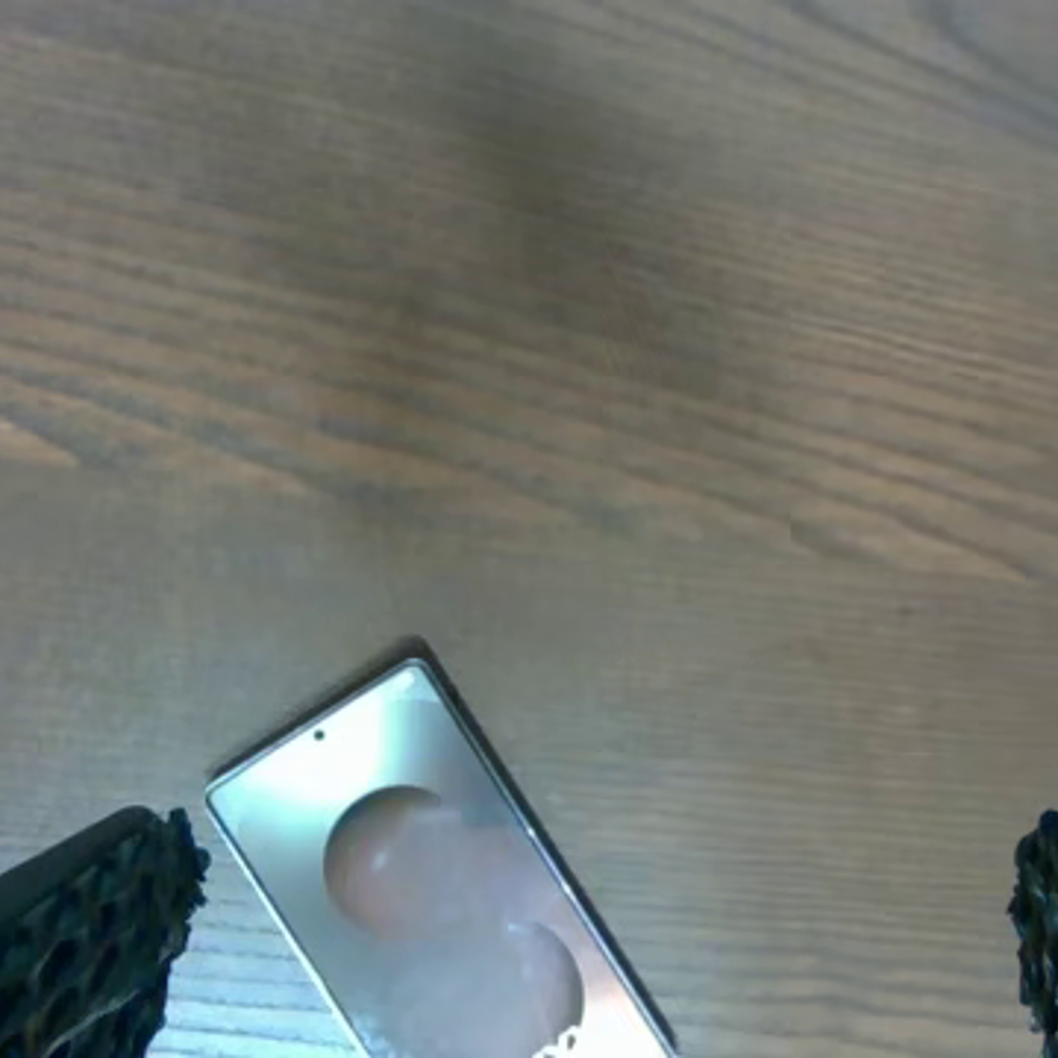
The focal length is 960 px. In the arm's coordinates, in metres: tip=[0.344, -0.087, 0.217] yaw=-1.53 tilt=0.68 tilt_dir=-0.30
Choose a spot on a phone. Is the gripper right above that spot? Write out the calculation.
Phone: at (389, 841)
Going straight down, the gripper lands at: (427, 757)
Gap right in the image ≈ -0.011 m
Gap up in the image ≈ -0.027 m
Image right, in the arm's axes = (cos(yaw), sin(yaw)) = (cos(-1.53), sin(-1.53)) = (0.041, -0.999)
Image up, in the arm's axes = (-sin(yaw), cos(yaw)) = (0.999, 0.041)
Move = gap right · image right + gap up · image up = -0.011 · (0.041, -0.999) + (-0.027) · (0.999, 0.041) = (-0.027, 0.010) m
Target = tip + move = (0.344, -0.087) + (-0.027, 0.010) = (0.317, -0.077) m
Distance to move = √((-0.027)² + 0.010²) = 0.029 m
Lined up (within 0.02 m)? 0.029 ≥ 0.02, so no
